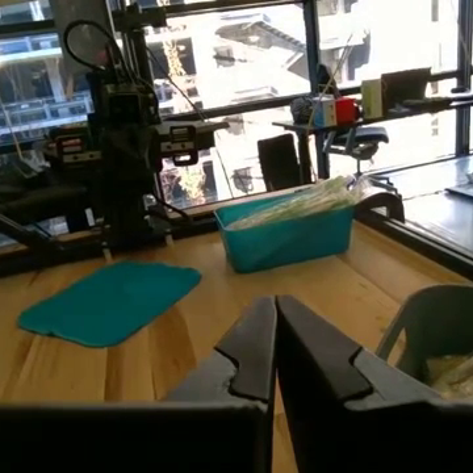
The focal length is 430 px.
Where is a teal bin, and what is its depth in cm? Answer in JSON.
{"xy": [288, 242], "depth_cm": 57.9}
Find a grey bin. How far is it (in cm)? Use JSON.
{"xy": [455, 317], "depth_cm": 31.4}
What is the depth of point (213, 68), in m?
3.516
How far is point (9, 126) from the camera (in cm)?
331.8
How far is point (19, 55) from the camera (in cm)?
320.0
